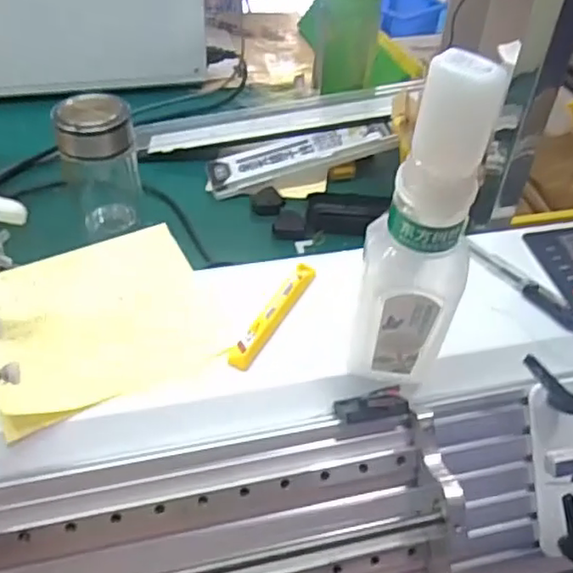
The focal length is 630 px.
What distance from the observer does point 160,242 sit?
47.2 centimetres

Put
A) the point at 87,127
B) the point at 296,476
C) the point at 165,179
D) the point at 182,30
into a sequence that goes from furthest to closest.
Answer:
the point at 182,30 > the point at 165,179 > the point at 87,127 > the point at 296,476

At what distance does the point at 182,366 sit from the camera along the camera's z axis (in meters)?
0.451

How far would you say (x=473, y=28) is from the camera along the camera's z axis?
0.806 meters

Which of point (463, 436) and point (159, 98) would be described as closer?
point (463, 436)

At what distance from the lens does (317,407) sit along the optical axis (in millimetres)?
417

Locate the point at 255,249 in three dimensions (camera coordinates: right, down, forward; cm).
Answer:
(-3.5, -4.1, 70.8)

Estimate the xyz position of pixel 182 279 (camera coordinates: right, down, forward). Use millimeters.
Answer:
(-76, -5, 467)

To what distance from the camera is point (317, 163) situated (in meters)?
0.770

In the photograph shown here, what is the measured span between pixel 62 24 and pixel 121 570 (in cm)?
78.8

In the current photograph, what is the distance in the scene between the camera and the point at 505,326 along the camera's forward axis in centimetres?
45.6

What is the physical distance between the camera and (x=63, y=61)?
92.0 cm

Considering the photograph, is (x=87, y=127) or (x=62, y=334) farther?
(x=87, y=127)

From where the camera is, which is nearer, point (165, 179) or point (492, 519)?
point (492, 519)

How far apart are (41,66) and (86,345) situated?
0.637 metres

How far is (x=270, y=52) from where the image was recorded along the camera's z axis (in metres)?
1.084

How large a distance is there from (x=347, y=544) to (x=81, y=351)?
0.217 metres

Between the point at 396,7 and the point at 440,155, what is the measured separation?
0.948 metres

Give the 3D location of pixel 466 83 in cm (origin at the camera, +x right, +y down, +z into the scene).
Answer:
(7.9, -8.9, 27.6)

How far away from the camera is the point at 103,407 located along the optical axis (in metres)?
0.391

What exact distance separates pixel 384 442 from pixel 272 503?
0.265ft

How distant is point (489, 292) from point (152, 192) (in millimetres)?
447

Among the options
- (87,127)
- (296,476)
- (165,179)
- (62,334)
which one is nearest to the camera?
(296,476)
